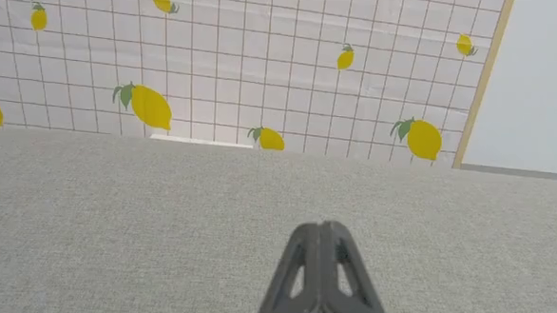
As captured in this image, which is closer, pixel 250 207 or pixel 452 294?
pixel 452 294

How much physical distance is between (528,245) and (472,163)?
0.922 meters

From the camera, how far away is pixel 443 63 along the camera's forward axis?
0.973 meters

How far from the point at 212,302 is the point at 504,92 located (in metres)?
1.103

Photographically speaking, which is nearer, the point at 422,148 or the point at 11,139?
the point at 11,139

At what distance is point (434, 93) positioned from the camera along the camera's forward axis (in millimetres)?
999

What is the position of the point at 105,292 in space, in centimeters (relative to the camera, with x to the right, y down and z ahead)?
(-10.9, 8.6, 29.1)

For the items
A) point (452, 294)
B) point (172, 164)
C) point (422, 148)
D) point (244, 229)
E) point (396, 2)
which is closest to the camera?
point (452, 294)

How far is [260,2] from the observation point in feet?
3.056

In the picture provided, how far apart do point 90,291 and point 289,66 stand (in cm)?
75.4

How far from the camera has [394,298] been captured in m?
0.304

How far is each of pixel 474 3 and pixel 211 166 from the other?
71.4cm

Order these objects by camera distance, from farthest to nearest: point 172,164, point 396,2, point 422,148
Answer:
point 422,148 > point 396,2 > point 172,164

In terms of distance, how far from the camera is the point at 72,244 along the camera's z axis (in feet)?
1.088

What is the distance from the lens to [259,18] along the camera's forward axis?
0.943m

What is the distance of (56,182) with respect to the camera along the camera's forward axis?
0.409m

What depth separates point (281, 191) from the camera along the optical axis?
42.4 cm

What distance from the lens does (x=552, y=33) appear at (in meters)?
1.108

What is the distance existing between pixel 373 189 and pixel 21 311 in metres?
0.303

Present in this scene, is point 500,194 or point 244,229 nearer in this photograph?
point 244,229

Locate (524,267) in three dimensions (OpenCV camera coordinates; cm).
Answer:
(19.2, 8.6, 34.8)

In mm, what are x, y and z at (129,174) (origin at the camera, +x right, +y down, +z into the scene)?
(-135, 17, 432)

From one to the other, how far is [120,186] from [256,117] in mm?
635
